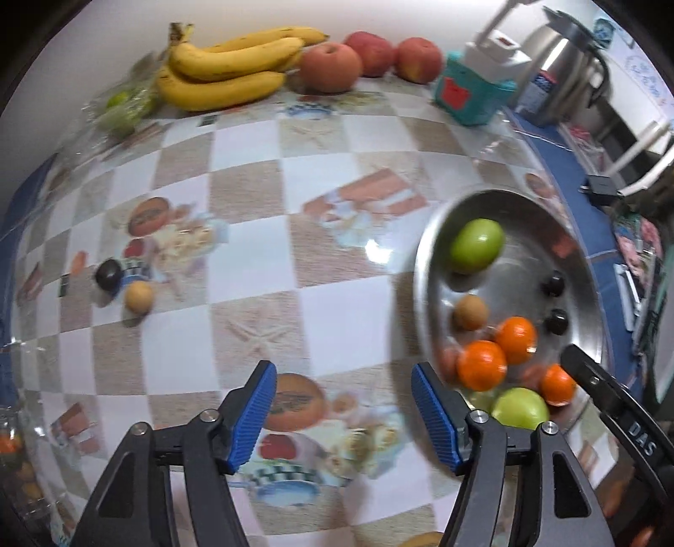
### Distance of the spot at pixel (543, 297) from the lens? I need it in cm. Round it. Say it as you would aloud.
Twenty centimetres

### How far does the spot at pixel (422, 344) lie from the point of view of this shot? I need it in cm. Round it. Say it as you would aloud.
Fifteen centimetres

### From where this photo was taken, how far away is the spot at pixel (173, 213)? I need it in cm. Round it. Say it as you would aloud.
Eighteen centimetres

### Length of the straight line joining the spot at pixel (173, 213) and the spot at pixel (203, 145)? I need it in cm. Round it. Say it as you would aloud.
Eight centimetres

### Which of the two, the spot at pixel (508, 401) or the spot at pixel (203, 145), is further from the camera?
The spot at pixel (203, 145)

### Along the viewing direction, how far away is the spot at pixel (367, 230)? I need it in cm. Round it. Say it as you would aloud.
Twenty centimetres

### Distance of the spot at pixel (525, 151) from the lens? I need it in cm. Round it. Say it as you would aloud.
Twenty-six centimetres

